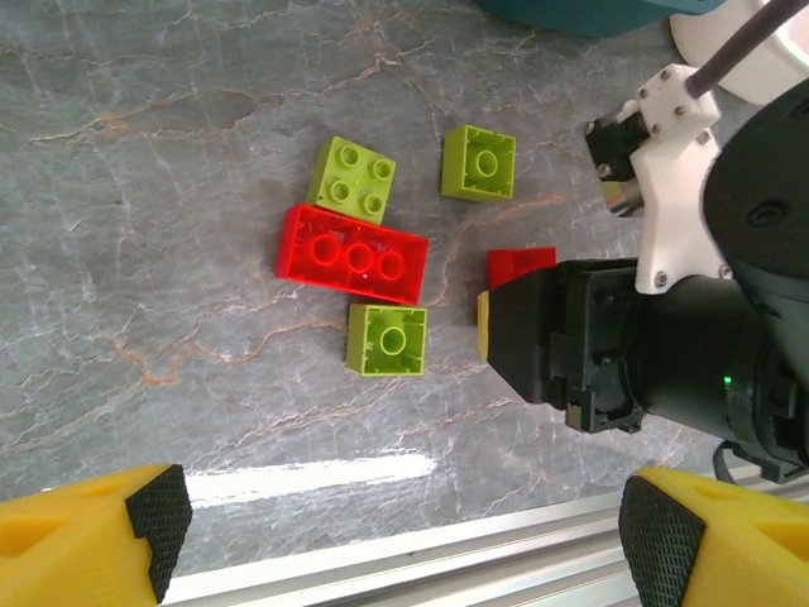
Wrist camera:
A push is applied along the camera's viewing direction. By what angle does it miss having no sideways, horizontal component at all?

28 degrees.

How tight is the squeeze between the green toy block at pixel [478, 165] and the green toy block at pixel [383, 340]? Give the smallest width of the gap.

5.9 cm.

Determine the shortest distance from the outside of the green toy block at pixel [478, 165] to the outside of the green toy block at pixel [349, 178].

3.5 cm.

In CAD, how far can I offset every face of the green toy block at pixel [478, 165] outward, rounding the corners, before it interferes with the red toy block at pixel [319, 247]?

3.1 cm.

